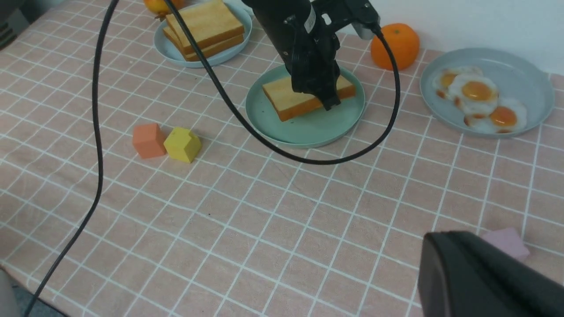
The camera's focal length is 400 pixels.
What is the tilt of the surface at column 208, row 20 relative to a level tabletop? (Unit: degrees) 2
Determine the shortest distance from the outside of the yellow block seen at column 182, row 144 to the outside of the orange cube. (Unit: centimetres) 1
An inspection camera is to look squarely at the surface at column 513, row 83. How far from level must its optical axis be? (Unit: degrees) 88
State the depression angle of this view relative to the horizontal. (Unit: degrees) 51
